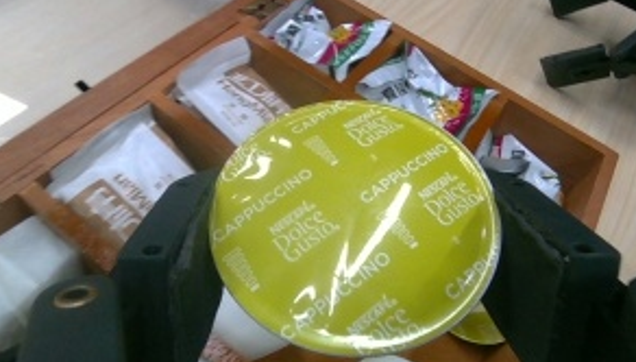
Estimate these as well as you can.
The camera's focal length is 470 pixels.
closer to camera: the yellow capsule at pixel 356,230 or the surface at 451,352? The closer one is the yellow capsule at pixel 356,230.
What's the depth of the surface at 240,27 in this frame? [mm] 242mm, roughly.
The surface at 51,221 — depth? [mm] Somewhere near 164mm.
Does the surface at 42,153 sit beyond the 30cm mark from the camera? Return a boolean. False
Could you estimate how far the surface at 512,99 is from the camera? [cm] It's roughly 24.7cm from the lens.
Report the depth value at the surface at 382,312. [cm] Somewhere near 8.1cm.
